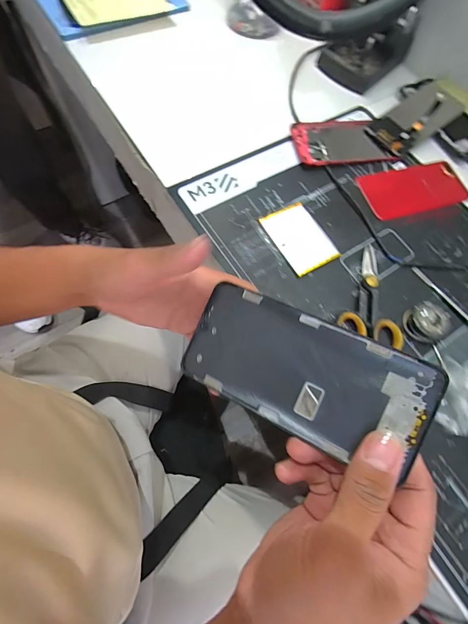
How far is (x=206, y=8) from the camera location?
1.813 ft

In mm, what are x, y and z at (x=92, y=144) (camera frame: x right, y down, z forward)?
(-428, -507, 984)

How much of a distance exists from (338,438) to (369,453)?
21mm

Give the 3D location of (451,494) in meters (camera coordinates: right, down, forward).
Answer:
(0.203, 0.170, 0.304)

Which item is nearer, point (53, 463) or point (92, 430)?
point (53, 463)

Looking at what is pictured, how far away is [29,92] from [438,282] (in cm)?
142.1

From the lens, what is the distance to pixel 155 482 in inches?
18.01

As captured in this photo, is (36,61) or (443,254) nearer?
(443,254)

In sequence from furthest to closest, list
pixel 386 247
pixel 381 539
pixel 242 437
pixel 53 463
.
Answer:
pixel 242 437
pixel 386 247
pixel 53 463
pixel 381 539

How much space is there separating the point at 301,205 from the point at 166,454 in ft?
1.48

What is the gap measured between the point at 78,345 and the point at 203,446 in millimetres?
274

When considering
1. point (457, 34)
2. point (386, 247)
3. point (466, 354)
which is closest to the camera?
point (466, 354)

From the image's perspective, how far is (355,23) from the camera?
0.727 feet

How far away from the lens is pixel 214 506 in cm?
46.9

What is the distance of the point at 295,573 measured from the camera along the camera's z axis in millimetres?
156

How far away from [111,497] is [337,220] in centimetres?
39.2

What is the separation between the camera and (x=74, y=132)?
967 millimetres

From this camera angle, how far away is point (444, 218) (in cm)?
42.6

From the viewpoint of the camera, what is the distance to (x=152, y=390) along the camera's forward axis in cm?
50.5

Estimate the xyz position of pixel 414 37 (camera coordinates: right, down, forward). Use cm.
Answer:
(27.8, -42.2, 50.2)

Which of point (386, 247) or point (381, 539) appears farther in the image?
point (386, 247)

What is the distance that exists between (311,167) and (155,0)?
388mm

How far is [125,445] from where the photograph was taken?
0.40 meters
